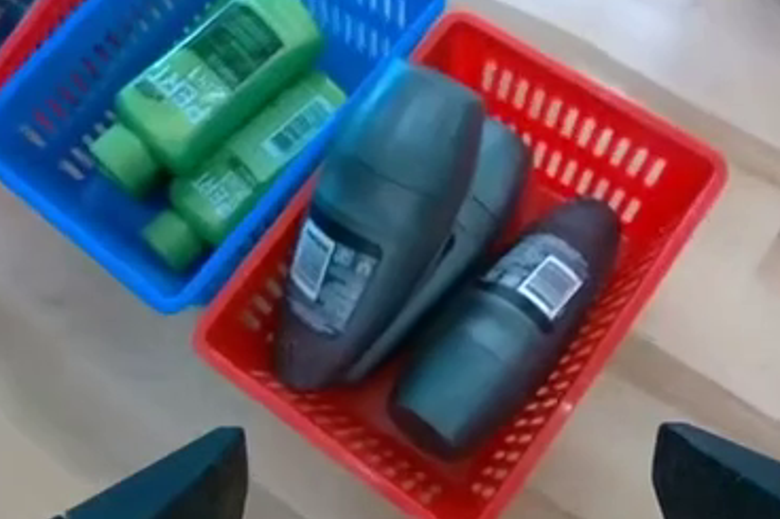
[request] How much up or down, in tool terms, separates the jaws' aim from the blue basket located at x=361, y=11?
[reply] 85 mm up.
[request] From the tips of the fingers, how far forward along the approach axis is the blue basket located at x=361, y=11?
[reply] 216 mm forward.
[request] How far to the left or right of where the gripper is pointing is the blue basket located at x=361, y=11?
[reply] Close to 28 mm left.
